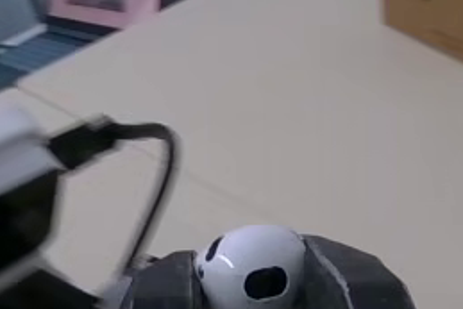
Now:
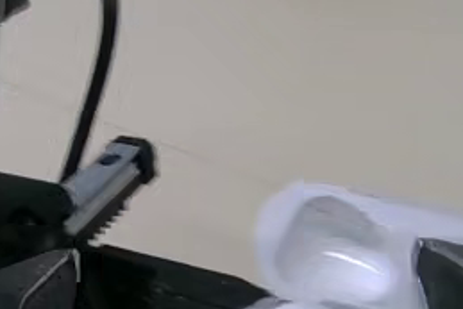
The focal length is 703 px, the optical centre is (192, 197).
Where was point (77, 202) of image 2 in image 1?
moved
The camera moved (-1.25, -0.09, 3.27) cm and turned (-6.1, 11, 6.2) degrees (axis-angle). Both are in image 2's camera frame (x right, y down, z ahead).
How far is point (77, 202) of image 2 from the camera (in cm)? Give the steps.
Same point in image 1: it moved, so can't triangulate
Estimated depth ≈ 15.7 cm
